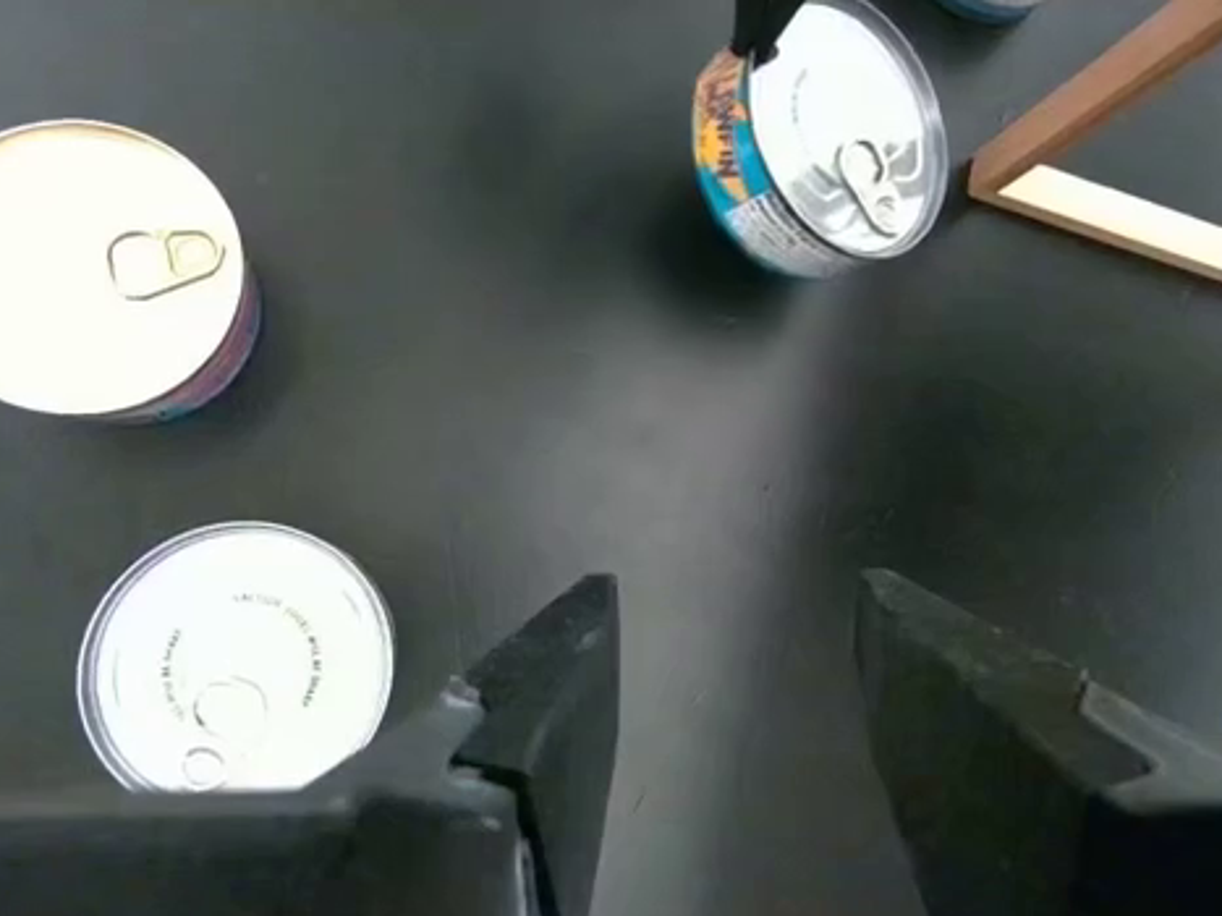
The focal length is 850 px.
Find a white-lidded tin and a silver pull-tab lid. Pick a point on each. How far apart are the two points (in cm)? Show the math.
White-lidded tin: pixel (239, 639), depth ≈ 25.2 cm
Silver pull-tab lid: pixel (163, 260), depth ≈ 24.4 cm
Offset in the image plane ≈ 11.3 cm
Depth offset = 25.2 − 24.4 = 0.8 cm
Straight-line distance = √(offset in the image plane² + depth offset²) = √(11.3² + 0.8²) = 11.3 cm
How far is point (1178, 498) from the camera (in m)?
0.37
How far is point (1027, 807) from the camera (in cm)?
6.5
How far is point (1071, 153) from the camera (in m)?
0.37
